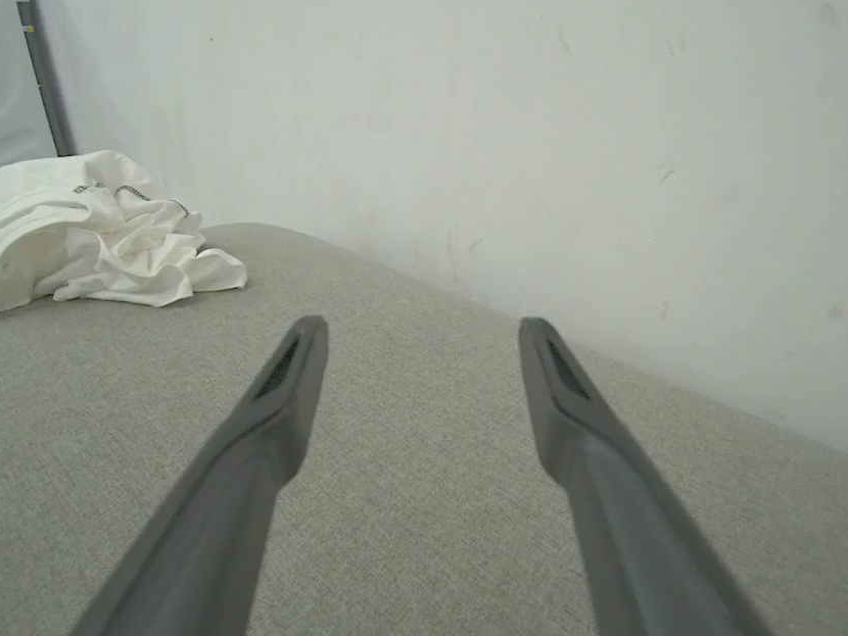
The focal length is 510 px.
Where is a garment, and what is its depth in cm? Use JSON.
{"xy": [76, 233], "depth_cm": 39.6}
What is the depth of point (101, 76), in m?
1.223
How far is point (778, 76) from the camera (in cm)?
36.3
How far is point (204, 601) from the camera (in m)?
0.057
